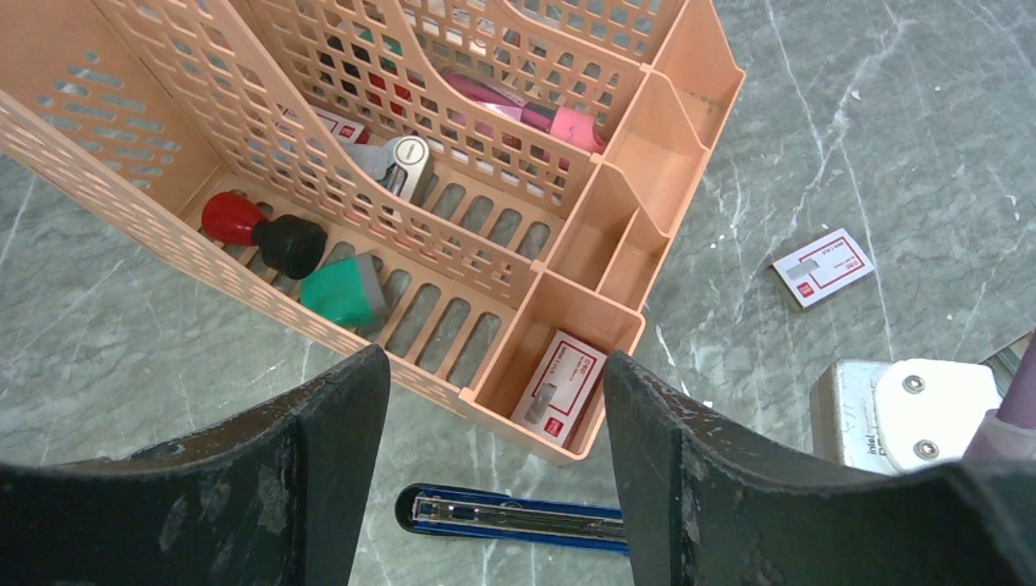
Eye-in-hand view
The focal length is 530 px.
Edge to edge, how wide is the white-and-red box at (828, 263), in cm?
3.9
Work out how far the white-and-red box at (828, 263) is from the camera's viewpoint. Measure in cm.
38.5
How far does the organiser lie from the point of view of this shot, in cm?
31.5
